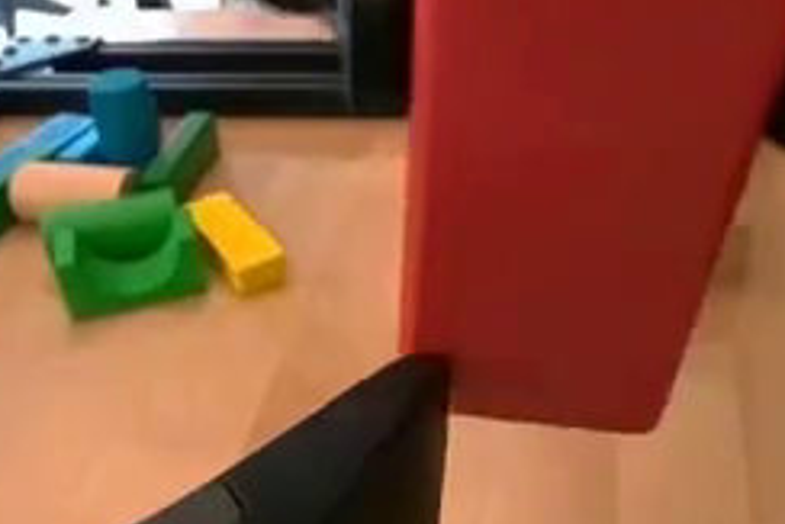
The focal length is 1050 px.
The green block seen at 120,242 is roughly 2.4 inches across.
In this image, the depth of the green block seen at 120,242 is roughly 18.8 inches.
